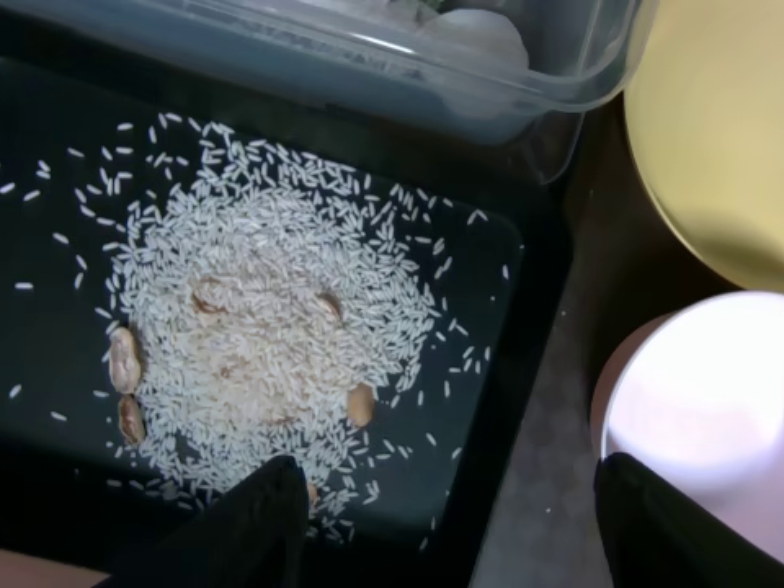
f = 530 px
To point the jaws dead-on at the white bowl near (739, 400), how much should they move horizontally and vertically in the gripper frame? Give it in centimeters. right 13.8cm and down 8.1cm
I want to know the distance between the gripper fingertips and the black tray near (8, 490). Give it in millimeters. 230mm
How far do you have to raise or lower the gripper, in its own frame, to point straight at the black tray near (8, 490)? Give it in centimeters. down 10.0cm
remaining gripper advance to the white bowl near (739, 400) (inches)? 5.1in
